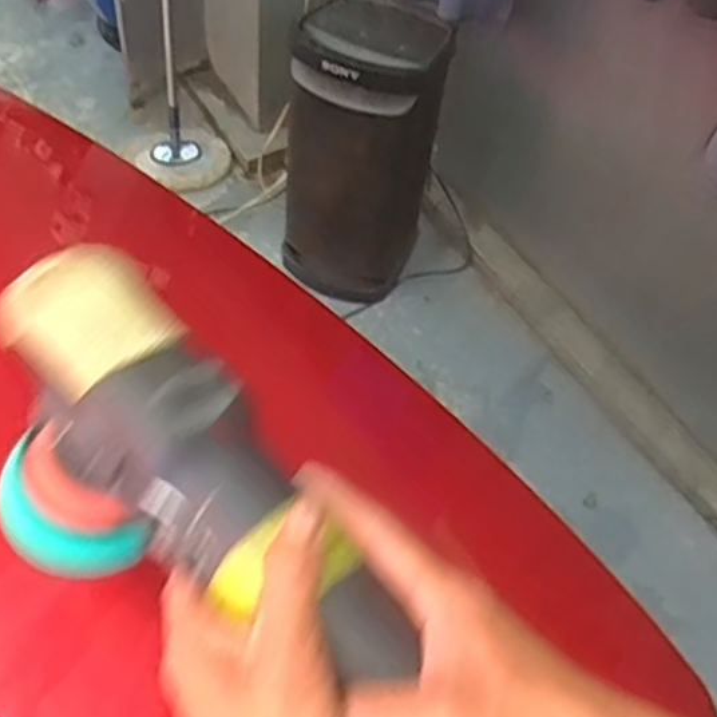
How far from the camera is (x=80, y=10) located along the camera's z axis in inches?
98.68

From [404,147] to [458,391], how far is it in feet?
1.711

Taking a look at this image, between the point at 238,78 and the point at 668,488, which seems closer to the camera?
the point at 668,488

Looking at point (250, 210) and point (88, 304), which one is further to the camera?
point (250, 210)

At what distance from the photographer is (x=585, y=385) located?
70.59 inches

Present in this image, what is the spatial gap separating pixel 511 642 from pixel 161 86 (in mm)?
2094

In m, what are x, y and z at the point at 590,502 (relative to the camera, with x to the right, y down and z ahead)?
(0.466, 0.288, 1.637)

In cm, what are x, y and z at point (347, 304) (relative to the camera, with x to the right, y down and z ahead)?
(-2.7, -13.1, 195.1)

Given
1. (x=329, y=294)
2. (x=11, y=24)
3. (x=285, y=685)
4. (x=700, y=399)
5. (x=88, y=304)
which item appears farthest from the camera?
(x=11, y=24)

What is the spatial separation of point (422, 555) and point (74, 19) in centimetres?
262.5

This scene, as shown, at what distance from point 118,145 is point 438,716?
198.4 cm

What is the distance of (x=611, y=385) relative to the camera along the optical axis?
1781 millimetres

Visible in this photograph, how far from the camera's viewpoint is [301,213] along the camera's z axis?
1.786m

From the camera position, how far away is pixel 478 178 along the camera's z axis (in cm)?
185.9

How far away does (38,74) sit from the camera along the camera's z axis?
2.299 meters

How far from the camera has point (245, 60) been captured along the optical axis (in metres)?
2.081

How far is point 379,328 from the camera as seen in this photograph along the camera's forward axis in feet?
5.852

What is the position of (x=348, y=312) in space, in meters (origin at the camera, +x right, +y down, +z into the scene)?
(-0.024, -0.111, 1.945)

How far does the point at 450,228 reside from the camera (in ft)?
6.634

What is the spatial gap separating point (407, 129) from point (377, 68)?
167 millimetres

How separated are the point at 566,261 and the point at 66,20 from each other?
1.766m

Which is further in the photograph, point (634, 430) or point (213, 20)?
point (213, 20)

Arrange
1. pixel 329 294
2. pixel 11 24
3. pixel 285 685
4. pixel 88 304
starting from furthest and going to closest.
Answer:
pixel 11 24
pixel 329 294
pixel 88 304
pixel 285 685
